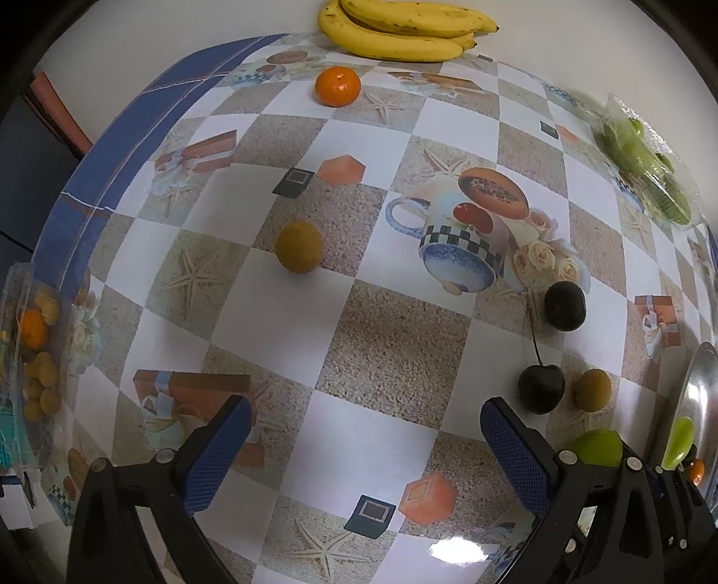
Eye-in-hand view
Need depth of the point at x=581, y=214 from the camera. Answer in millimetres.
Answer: 155mm.
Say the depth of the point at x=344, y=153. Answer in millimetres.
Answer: 165mm.
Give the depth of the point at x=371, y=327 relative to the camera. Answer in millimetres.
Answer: 140mm.
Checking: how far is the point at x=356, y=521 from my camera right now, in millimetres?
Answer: 115mm.
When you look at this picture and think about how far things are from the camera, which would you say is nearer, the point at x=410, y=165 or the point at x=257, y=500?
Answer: The point at x=257, y=500.
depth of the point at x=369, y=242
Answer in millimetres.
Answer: 150mm.
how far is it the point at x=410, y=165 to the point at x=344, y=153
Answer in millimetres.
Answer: 46mm.
